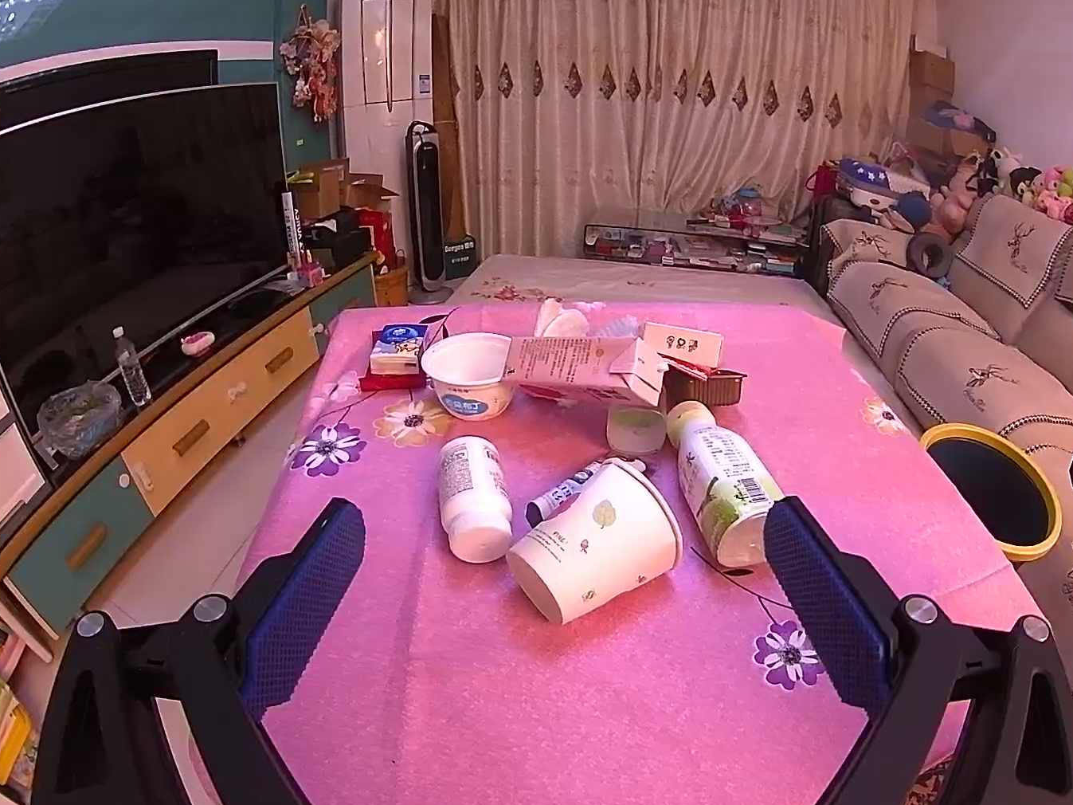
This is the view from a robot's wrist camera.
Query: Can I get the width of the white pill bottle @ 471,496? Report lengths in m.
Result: roughly 0.050 m
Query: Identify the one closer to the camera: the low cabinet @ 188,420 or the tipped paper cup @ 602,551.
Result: the tipped paper cup
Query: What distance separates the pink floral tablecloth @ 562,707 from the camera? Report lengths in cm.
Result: roughly 24.0 cm
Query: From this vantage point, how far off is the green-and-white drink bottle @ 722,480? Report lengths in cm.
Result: roughly 33.3 cm
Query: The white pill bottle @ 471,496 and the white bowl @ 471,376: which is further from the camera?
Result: the white bowl
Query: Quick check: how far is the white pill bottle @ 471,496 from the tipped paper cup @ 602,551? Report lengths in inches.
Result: roughly 4.0 in
